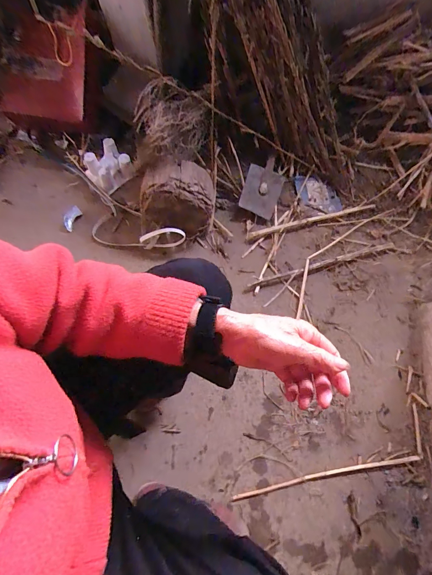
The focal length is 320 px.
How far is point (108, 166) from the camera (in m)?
0.935
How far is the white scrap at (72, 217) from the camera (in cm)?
92.9
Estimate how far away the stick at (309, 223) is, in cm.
91.2
